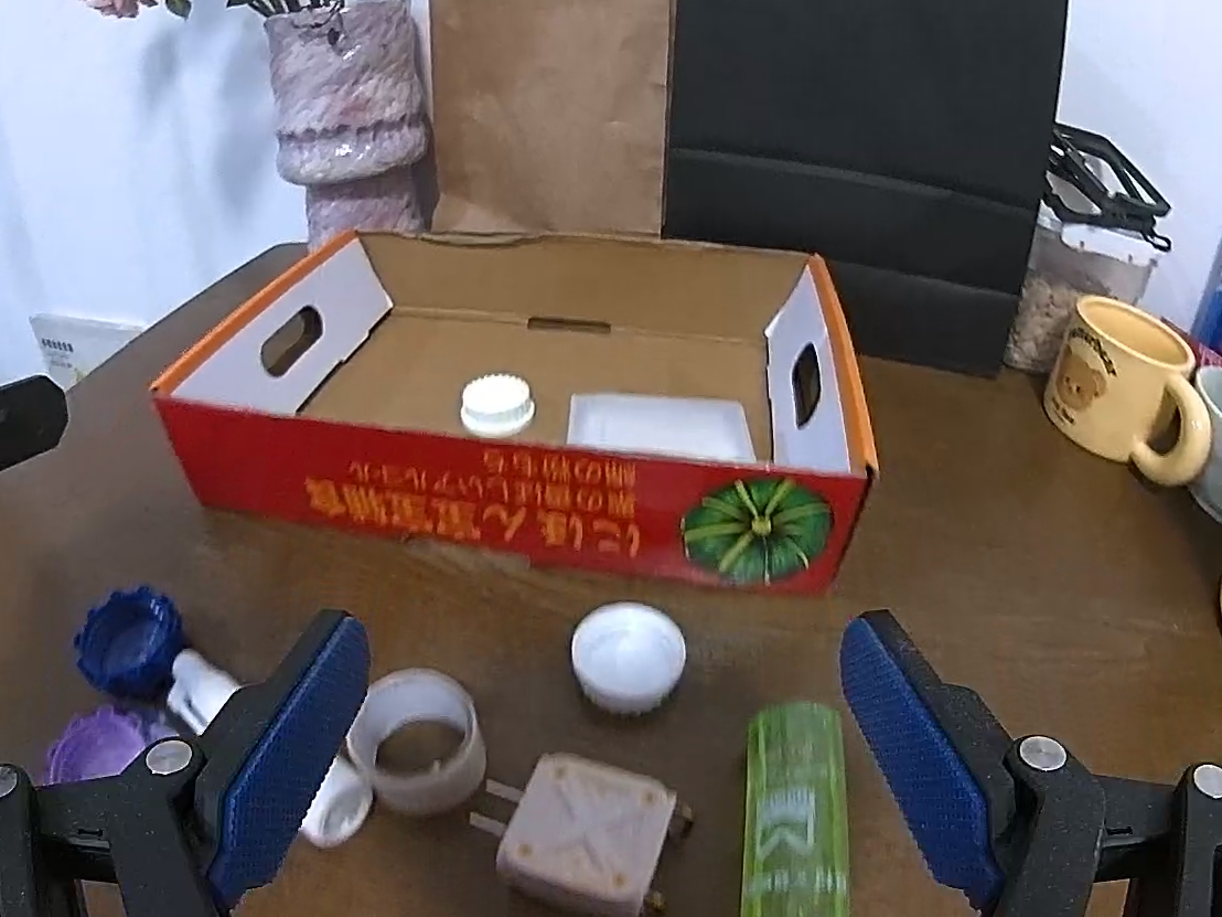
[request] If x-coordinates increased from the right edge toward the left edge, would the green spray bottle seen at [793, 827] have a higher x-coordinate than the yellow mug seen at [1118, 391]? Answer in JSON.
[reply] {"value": "yes"}
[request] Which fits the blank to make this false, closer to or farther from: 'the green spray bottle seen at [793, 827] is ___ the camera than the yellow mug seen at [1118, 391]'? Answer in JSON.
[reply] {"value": "farther from"}
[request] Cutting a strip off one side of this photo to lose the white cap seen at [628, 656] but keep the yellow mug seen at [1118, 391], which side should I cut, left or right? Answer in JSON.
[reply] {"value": "left"}
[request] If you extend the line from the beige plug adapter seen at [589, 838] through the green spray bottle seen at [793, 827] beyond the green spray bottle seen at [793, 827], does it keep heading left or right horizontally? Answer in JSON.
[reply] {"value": "right"}
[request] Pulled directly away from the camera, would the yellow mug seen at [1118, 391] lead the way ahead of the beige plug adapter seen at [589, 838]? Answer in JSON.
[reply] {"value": "yes"}
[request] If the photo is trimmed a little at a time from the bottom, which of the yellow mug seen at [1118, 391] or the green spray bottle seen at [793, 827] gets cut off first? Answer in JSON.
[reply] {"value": "the green spray bottle"}
